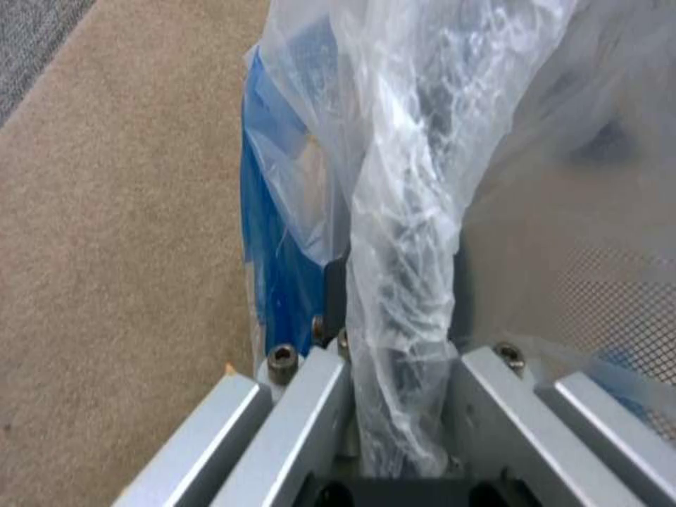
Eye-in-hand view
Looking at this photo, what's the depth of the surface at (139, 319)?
~33.5 centimetres.

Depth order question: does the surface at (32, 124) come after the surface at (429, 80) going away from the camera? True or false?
True.

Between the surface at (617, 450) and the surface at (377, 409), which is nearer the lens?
The surface at (617, 450).

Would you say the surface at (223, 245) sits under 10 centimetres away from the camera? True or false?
False.

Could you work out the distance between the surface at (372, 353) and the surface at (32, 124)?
~44.5 centimetres.

